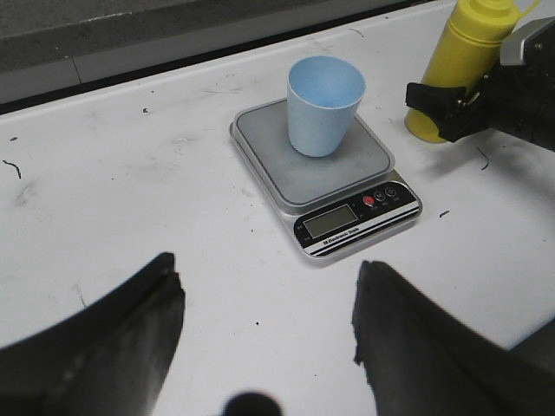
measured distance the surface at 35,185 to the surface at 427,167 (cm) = 44
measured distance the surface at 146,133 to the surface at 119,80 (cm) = 10
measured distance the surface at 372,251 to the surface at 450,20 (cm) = 25
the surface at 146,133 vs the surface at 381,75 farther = surface at 381,75
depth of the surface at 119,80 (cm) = 56
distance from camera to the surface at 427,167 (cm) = 51
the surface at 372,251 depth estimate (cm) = 43
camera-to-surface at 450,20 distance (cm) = 44
